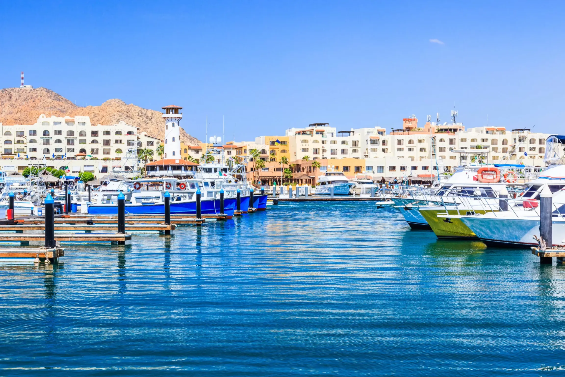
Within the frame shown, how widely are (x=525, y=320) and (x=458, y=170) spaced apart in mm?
25416

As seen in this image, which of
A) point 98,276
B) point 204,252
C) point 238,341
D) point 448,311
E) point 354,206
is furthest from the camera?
point 354,206

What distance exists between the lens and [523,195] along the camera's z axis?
24.3 metres

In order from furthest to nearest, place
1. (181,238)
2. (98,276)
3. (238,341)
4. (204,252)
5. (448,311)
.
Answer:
(181,238) > (204,252) > (98,276) > (448,311) > (238,341)

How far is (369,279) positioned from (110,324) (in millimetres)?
7798

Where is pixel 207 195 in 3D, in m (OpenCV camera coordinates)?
(-5.75, 0.51, 45.38)

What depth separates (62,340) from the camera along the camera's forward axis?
10.9 meters

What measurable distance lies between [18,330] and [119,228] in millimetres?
13922

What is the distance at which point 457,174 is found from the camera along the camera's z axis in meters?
32.7

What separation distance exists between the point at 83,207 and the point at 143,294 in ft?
103

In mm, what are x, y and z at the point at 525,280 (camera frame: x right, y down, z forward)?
(6844, 2596, 16703)

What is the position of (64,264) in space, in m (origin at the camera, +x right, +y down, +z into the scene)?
(-7.32, 2.55, 19.89)

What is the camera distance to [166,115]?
220 ft

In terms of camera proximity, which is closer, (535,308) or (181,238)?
(535,308)

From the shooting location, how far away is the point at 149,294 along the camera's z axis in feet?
48.7

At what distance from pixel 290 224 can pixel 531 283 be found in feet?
81.6

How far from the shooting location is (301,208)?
64500 mm

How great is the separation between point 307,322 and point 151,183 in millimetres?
35476

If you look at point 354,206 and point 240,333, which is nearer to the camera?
point 240,333

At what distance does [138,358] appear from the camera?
32.5 ft

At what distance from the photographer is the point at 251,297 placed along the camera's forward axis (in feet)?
47.1

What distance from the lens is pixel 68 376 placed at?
921 cm
